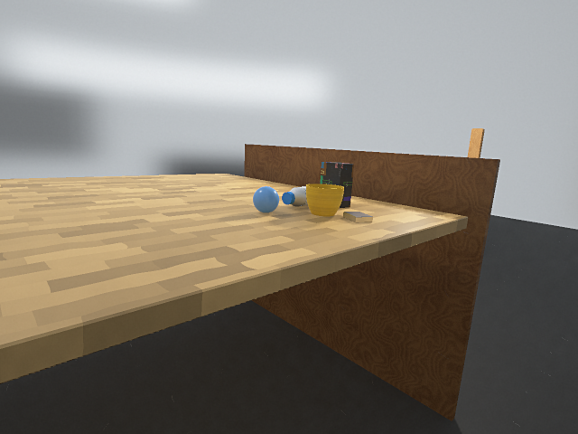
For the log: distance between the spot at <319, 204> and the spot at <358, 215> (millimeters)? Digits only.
85
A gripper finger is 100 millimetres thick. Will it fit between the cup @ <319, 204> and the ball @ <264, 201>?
Nope
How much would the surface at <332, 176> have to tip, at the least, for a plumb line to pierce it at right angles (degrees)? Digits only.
90
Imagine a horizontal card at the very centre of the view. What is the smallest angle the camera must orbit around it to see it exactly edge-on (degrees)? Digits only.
12
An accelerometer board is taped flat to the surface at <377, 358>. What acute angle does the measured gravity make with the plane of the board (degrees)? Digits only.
0
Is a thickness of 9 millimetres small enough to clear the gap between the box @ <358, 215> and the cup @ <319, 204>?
Yep
